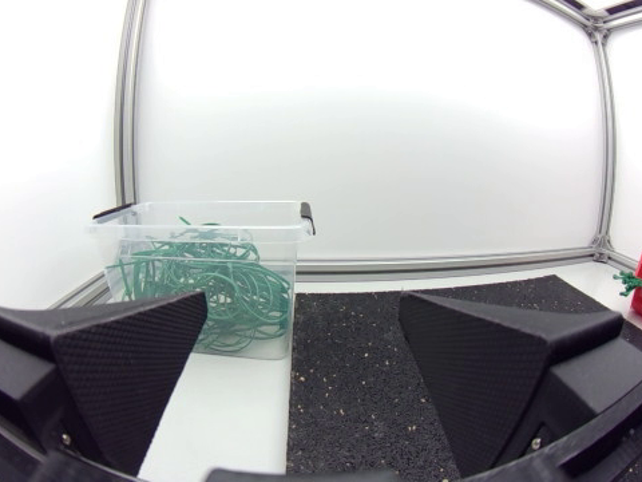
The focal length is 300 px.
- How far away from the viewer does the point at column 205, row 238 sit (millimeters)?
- approximately 290 mm
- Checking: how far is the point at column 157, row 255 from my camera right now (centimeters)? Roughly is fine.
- approximately 30 cm
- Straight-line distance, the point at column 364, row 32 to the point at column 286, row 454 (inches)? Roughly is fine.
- approximately 28 in
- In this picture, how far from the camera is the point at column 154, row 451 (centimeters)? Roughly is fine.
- approximately 19 cm
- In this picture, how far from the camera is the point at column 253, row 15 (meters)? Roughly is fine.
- approximately 0.50 m
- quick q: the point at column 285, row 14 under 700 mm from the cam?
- yes
